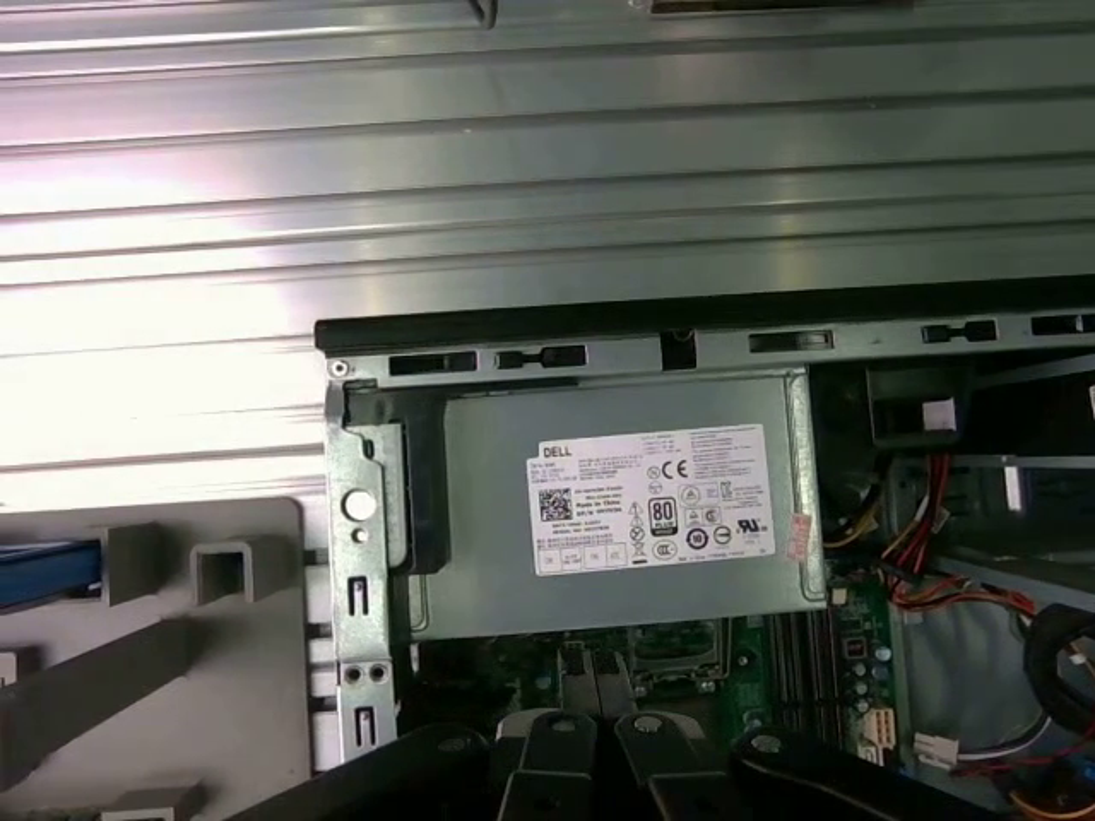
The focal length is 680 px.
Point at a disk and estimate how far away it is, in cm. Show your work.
Location: (43, 573)
Opposite edges: (47, 545), (53, 601)
Span in pixels = sqrt((53 - 47)^2 + (601 - 545)^2) = 56 px
Actual span: about 2.5 cm
Distance = focal length * actual span / span in pixels = 680 * 2.5 / 56 = 30.4 cm
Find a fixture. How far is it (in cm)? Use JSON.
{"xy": [190, 650], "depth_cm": 36.1}
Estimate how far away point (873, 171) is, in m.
0.39
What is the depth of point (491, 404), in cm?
21.7
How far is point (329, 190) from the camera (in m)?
0.38
